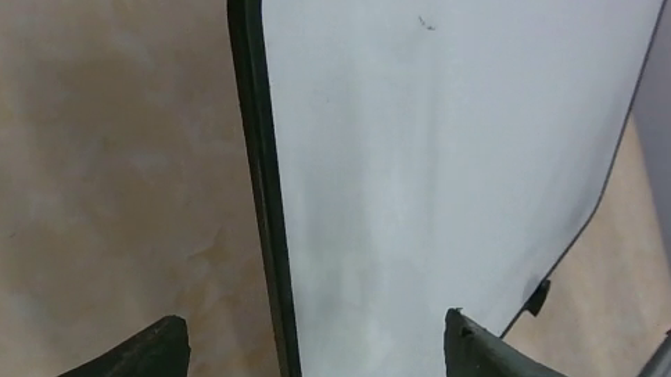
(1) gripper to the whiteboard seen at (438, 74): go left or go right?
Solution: right
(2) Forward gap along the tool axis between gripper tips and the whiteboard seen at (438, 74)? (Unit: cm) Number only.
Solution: 8.1
